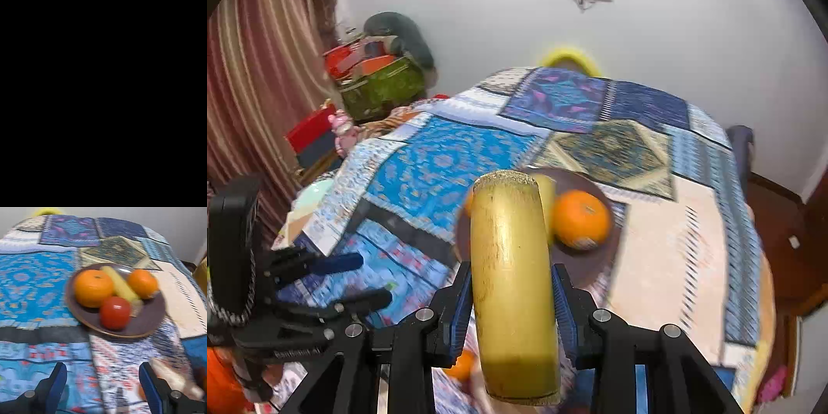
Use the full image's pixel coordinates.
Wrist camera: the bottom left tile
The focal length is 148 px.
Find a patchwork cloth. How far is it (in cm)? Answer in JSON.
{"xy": [19, 288], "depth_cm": 23.7}
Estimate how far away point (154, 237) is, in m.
0.513
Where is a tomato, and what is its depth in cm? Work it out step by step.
Pixel: (115, 312)
Opposite edges: (112, 330), (118, 296)
Size in pixels = √((118 − 112)² + (330 − 296)²) = 35 px
True size ≈ 5.0 cm
Distance = focal length × true size ÷ size in pixels = 148 × 5.0 ÷ 35 = 21.1 cm
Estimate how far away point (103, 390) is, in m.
0.176
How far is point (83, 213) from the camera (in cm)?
97.8
